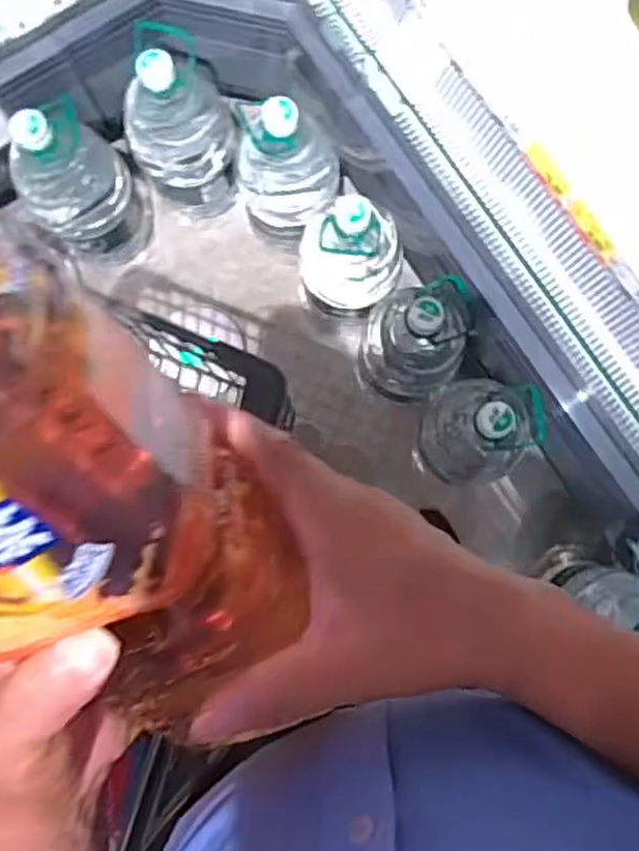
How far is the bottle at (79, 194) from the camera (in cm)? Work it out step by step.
Opposite edges: (7, 120), (147, 245)
Actual span ≈ 31.0 cm
Apparent span = √((147 − 7)² + (245 − 120)²) = 188 px
Focal length ≈ 710 px
Distance from the camera = focal length × actual span ÷ apparent span = 710 × 31.0 ÷ 188 = 117.1 cm
